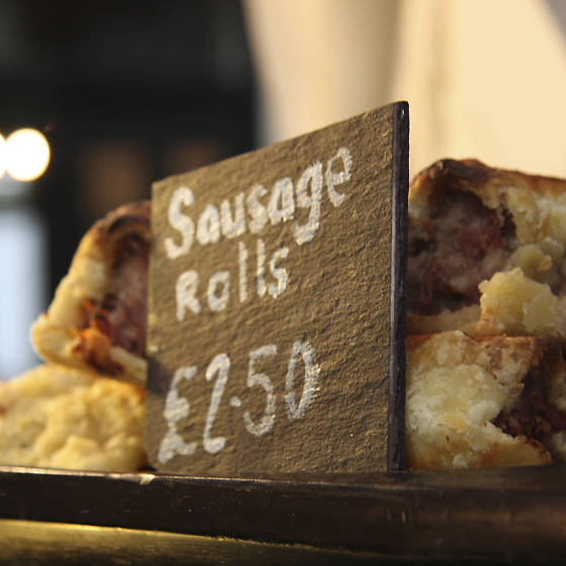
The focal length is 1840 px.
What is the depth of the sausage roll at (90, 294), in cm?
57.7
